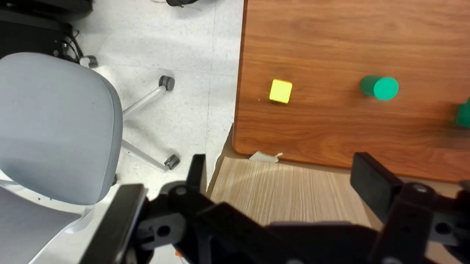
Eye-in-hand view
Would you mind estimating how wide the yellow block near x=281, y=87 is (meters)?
0.030

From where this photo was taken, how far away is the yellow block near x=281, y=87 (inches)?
16.5

